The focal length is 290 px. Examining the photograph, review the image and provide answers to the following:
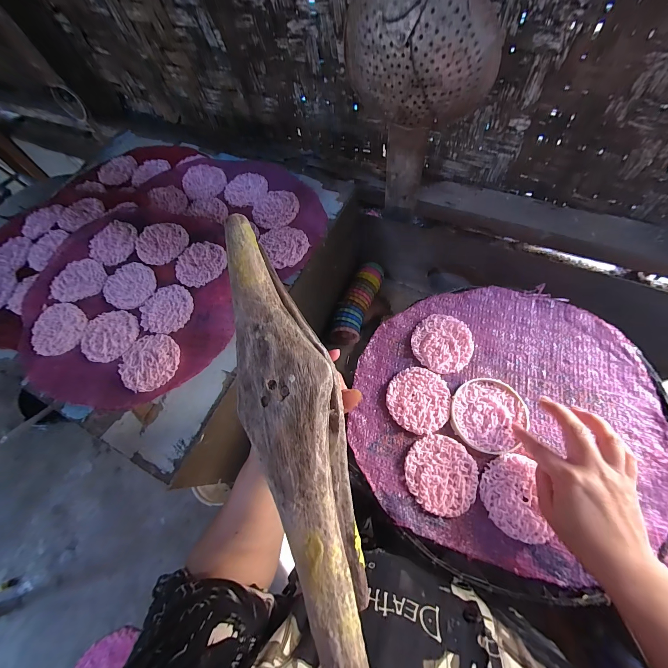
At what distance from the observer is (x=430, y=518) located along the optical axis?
0.316 m

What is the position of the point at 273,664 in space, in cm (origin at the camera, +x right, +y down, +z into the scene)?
(-3.8, 20.5, 18.1)

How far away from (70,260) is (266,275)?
44.4 centimetres

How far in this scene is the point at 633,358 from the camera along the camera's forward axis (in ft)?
1.168

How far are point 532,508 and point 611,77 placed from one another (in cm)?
58.1

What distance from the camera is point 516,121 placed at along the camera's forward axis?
1.631 feet

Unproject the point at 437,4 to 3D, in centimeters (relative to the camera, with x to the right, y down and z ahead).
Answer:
(9.7, -30.9, 27.3)

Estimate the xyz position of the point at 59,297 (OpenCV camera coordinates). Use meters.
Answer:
(-0.418, -0.056, 0.444)

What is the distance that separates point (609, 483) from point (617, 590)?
7.8cm

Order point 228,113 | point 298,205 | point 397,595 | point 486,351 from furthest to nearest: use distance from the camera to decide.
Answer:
point 228,113 > point 298,205 > point 486,351 > point 397,595

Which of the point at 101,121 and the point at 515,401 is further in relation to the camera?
the point at 101,121

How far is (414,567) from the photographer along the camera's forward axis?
288 mm

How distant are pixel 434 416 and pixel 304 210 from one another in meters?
0.375

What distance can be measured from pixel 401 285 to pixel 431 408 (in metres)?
0.392

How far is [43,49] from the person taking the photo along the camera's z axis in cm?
70.0

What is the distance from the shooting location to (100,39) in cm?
69.0

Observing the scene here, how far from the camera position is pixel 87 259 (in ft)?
1.546

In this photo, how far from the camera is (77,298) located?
1.456 ft

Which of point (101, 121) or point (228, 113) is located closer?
point (228, 113)

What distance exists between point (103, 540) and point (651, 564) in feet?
5.435

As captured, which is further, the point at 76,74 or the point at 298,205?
the point at 76,74

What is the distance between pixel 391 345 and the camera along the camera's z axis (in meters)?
0.406

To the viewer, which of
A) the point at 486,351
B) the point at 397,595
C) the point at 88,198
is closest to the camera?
the point at 397,595
